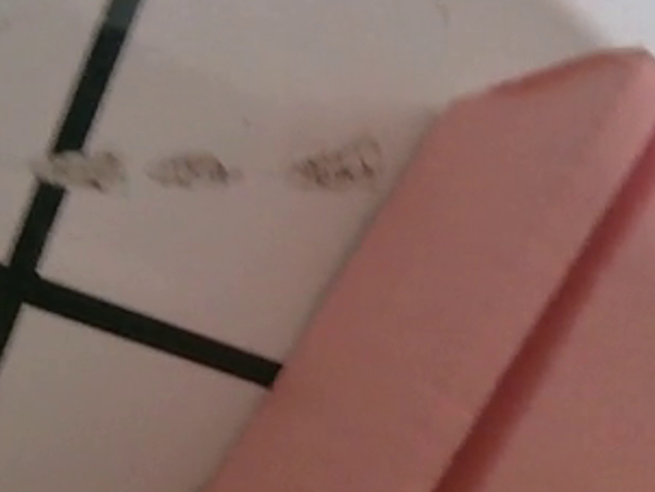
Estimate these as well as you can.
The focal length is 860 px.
Point (x=201, y=273) is at a depth of 11.2cm.
The depth of point (x=362, y=249) is 12.1cm.
By my estimate, point (x=96, y=425) is 10.7cm from the camera.
Taking depth into account, point (x=606, y=214) and point (x=231, y=85) are 4.9cm apart.
Looking through the camera, point (x=373, y=297) is about 11.1cm away.
Taking depth into account, point (x=344, y=238) and point (x=96, y=425) are 4.2cm apart.
Along the camera's viewing axis, point (x=344, y=238) is 12.1cm out.
From where the picture was taken, point (x=606, y=214) is about 9.2cm away.
